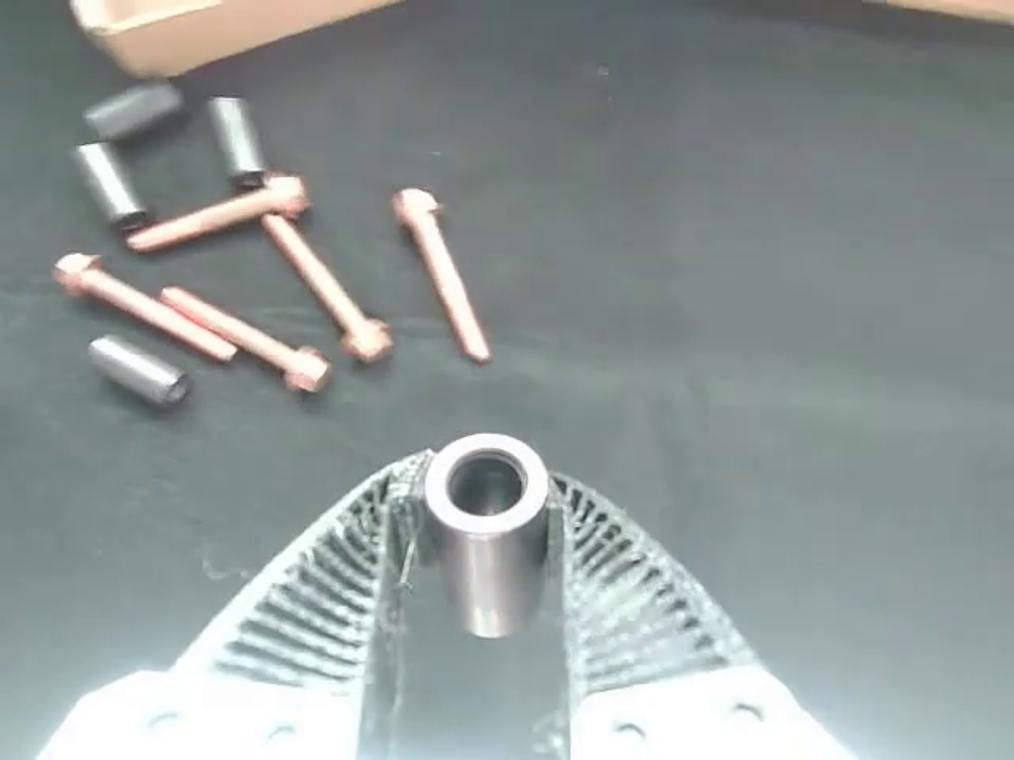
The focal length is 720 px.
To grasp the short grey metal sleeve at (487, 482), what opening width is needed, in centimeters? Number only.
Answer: 1.9
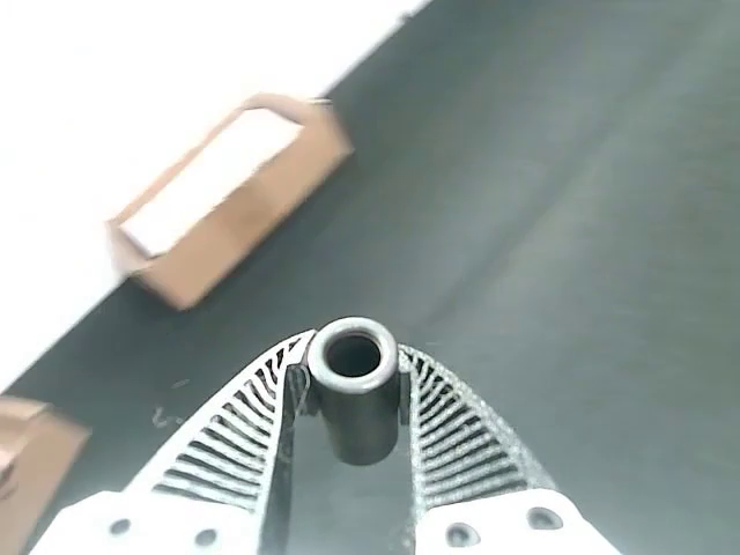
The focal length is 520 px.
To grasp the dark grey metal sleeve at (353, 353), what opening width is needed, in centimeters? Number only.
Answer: 1.9
